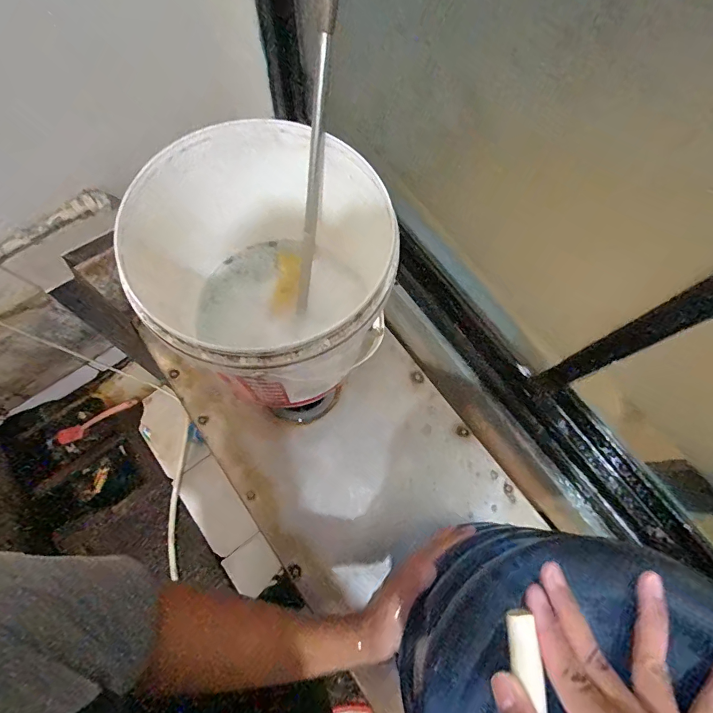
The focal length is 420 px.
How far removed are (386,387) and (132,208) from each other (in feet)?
1.52

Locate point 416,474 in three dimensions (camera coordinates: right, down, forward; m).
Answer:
(0.100, 0.197, 0.698)

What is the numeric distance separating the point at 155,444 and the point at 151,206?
1.11 m

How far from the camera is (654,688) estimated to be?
0.797 feet

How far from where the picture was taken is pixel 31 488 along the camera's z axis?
1376 mm

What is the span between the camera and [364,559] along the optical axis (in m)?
0.63

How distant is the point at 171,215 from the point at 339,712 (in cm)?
135.3

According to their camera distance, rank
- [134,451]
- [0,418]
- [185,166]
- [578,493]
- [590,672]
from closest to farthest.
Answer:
[590,672] → [185,166] → [578,493] → [0,418] → [134,451]

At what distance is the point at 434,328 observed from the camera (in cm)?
77.9

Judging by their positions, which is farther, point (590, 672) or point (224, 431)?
point (224, 431)

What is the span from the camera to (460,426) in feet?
2.29

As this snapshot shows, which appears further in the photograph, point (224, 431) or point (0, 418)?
point (0, 418)

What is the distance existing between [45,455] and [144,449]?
1.048 ft

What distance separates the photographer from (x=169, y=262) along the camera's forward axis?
0.61 metres

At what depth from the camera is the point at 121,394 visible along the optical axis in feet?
4.82

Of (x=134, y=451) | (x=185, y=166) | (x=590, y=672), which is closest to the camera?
(x=590, y=672)

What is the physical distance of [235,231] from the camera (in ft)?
2.13

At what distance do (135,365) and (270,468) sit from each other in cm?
96.2

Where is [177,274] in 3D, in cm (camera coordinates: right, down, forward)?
(-26.7, -12.2, 62.2)

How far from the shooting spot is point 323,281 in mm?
773

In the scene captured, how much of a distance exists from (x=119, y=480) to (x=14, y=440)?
1.077ft

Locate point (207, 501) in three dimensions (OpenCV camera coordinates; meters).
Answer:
(-0.467, 0.454, 1.304)

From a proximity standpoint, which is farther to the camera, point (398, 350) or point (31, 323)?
point (31, 323)
